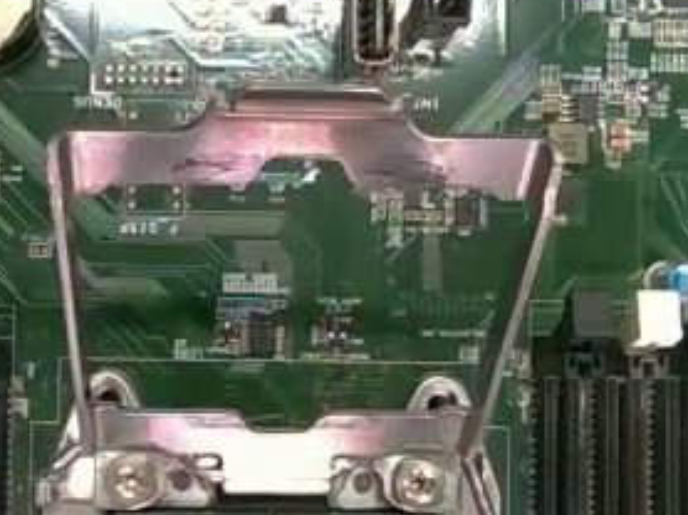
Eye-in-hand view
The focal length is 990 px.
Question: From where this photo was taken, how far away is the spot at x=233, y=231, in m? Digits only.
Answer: 0.165

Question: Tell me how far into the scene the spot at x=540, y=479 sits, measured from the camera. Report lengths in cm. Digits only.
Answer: 16.8

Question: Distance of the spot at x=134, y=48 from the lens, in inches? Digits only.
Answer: 6.5

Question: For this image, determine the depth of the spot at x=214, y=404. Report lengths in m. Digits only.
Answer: 0.162

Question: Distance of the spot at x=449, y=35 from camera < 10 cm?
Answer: No

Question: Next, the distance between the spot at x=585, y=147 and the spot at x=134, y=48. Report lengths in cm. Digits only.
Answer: 7.8

